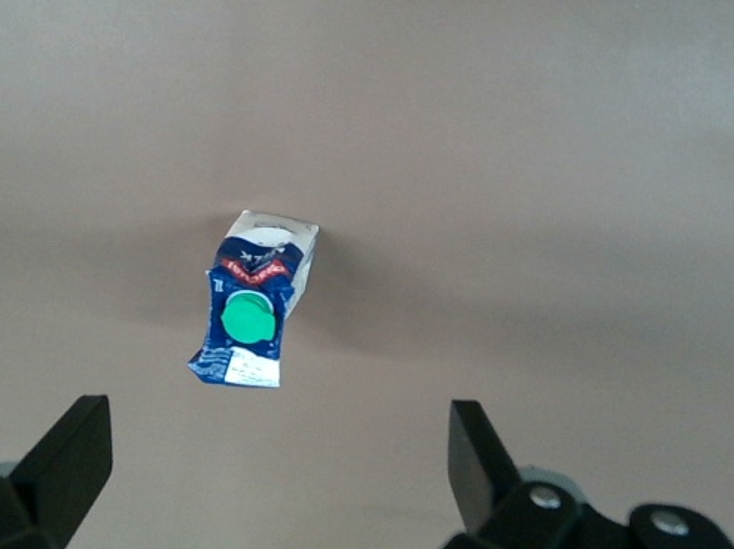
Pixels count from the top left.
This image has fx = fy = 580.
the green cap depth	373 mm
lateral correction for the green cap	left
